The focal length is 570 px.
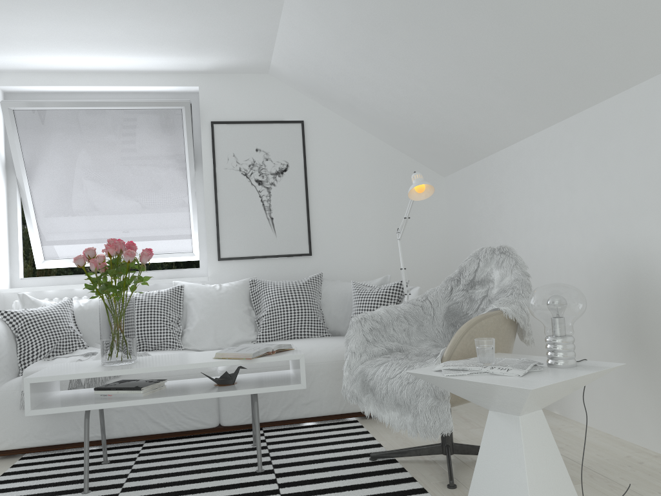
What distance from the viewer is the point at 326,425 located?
334 centimetres

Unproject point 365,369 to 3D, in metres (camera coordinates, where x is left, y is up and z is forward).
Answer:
(-0.16, -0.54, 2.54)

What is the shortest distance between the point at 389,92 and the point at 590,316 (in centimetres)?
187

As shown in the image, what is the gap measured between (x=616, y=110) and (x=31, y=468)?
3323 millimetres

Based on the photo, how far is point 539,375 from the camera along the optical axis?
1767 mm

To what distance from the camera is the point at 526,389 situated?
1.59m

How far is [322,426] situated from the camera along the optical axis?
3.31 meters

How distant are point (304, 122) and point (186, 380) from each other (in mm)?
2377

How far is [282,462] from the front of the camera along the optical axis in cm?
270

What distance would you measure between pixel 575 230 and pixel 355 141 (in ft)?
6.79

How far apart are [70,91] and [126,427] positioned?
2621 mm

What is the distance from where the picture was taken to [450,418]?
2189mm

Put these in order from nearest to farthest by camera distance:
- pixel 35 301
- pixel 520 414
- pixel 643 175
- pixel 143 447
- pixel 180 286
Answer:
pixel 520 414
pixel 643 175
pixel 143 447
pixel 35 301
pixel 180 286

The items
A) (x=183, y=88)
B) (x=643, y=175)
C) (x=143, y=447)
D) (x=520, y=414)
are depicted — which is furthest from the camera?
(x=183, y=88)

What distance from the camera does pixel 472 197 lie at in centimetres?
422

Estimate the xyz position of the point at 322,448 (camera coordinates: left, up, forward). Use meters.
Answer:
(0.04, -1.01, 2.89)

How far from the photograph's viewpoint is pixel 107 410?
3.13m

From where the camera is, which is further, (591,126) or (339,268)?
(339,268)

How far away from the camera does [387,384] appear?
2.40 meters

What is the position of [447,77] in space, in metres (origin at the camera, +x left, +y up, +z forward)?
(-0.66, 0.97, 3.25)

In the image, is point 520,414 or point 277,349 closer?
point 520,414

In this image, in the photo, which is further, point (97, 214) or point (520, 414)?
point (97, 214)

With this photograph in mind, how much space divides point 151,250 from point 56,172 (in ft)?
6.46
